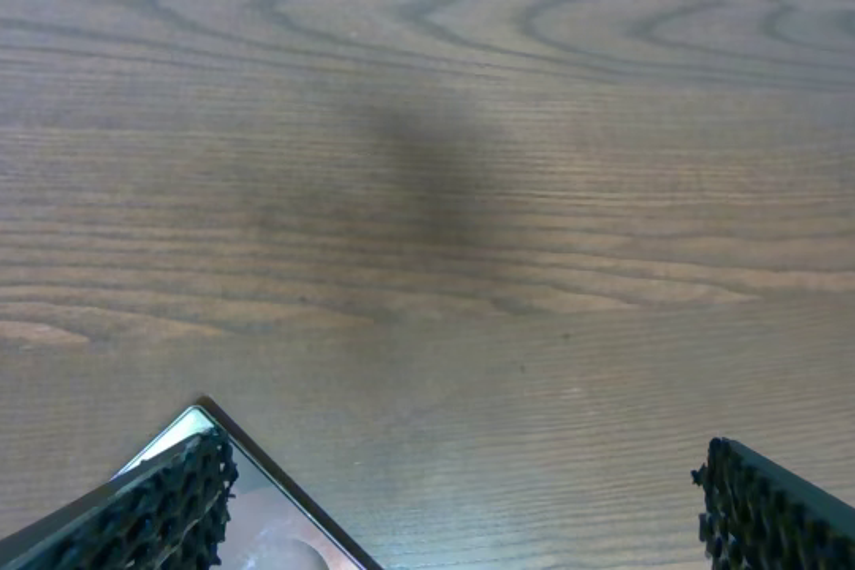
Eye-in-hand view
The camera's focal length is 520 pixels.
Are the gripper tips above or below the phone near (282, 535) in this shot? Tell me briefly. The gripper tips appear above the phone near (282, 535) in the shot.
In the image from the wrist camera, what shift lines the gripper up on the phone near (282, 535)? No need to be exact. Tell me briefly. I'd say 105 mm to the left and 169 mm down.
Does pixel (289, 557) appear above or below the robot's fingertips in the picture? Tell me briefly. In the picture, pixel (289, 557) is below the robot's fingertips.
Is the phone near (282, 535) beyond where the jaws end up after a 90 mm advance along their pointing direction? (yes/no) yes
